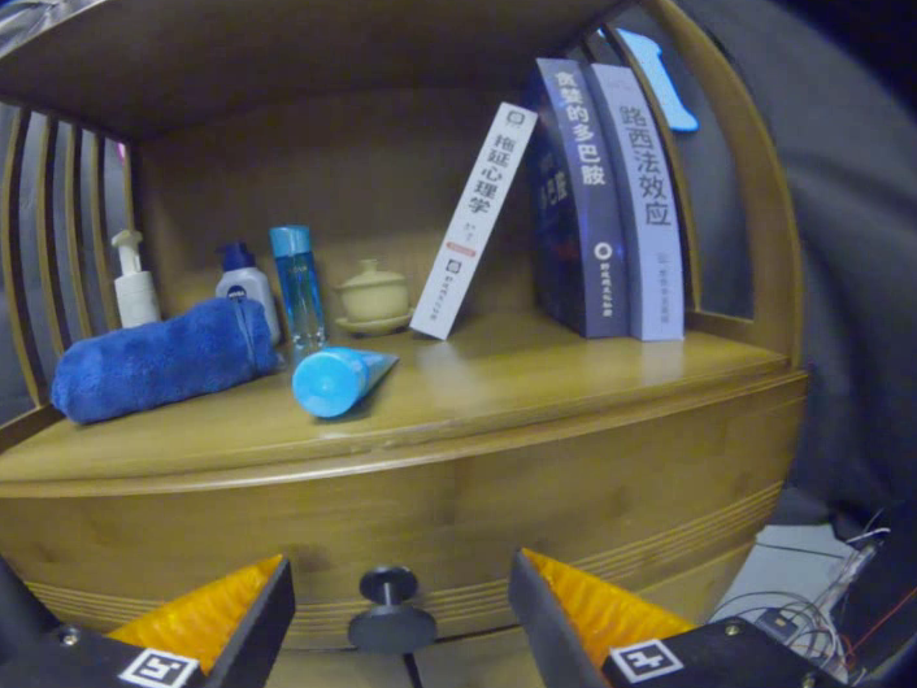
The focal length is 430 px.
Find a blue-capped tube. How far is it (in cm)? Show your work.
Position in the image: (339, 379)
Edge pixels: (292, 376), (371, 390)
Size in pixels = √((371 - 292)² + (390 - 376)²) = 80 px
Actual size ≈ 3.6 cm
Depth = focal length × actual size / size in pixels = 430 × 3.6 / 80 = 19.4 cm
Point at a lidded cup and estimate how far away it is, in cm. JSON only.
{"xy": [373, 296], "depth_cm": 39.0}
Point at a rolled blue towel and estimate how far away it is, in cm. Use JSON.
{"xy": [160, 360], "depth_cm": 25.1}
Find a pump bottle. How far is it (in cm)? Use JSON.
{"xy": [133, 283], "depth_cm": 37.2}
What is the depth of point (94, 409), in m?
0.23
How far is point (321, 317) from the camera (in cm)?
43.5
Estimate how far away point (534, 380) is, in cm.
21.5
